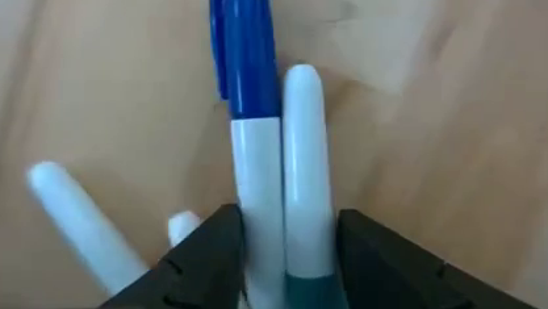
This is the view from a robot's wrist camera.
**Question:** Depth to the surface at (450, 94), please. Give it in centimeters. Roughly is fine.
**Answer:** About 11 centimeters.

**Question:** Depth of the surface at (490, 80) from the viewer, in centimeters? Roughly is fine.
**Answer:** That's 11 centimeters.

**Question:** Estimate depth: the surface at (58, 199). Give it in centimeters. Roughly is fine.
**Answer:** About 11 centimeters.

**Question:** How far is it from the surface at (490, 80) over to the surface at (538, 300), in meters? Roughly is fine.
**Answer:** 0.06 meters or so.

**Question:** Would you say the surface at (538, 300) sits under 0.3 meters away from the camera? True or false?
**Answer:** True.

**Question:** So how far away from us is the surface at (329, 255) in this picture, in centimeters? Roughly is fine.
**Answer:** Estimated at 10 centimeters.

